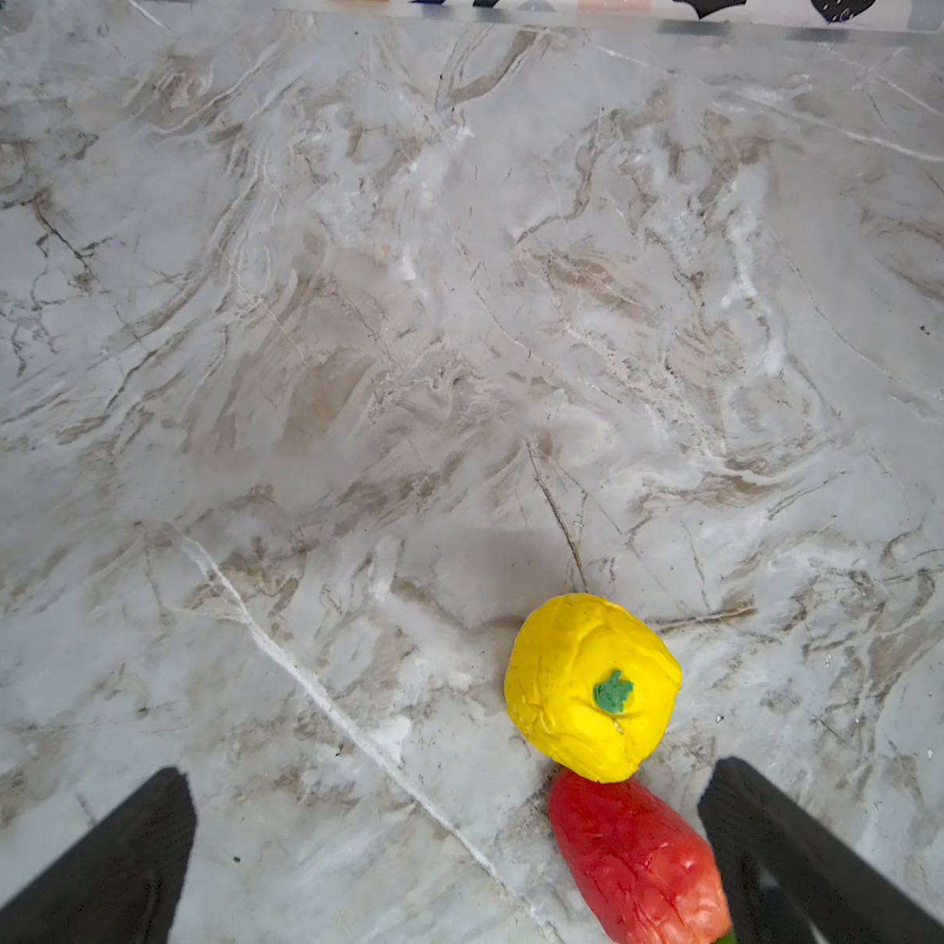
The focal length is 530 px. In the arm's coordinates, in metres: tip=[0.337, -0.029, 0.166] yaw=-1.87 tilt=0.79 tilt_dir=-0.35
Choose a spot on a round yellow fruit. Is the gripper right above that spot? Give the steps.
Round yellow fruit: at (595, 673)
Where the gripper would land: (425, 733)
Error right in the picture ≈ 0.061 m
Error up in the picture ≈ 0.023 m
Picture right, in the arm's axes = (cos(yaw), sin(yaw)) = (cos(-1.87), sin(-1.87)) = (-0.295, -0.956)
Picture up, in the arm's axes = (-sin(yaw), cos(yaw)) = (0.956, -0.295)
Move = error right × picture right + error up × picture up = 0.061 × (-0.295, -0.956) + 0.023 × (0.956, -0.295) = (0.004, -0.065) m
Goal = tip + move = (0.337, -0.029) + (0.004, -0.065) = (0.341, -0.094) m
Length of the move = √(0.004² + (-0.065)²) = 0.065 m
Lined up (within 0.02 m)? 0.065 ≥ 0.02, so no
